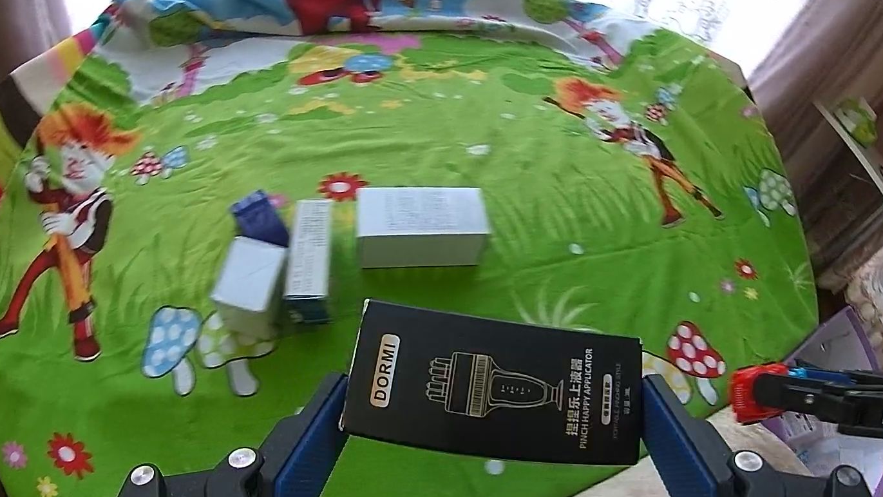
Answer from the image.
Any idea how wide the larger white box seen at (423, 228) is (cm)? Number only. 5.3
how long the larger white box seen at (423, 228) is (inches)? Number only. 3.3
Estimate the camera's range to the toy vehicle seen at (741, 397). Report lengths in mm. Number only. 192
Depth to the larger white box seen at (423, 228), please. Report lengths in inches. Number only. 9.5
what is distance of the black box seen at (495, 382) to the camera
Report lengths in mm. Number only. 102
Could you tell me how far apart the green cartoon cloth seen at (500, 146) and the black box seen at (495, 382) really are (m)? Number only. 0.298
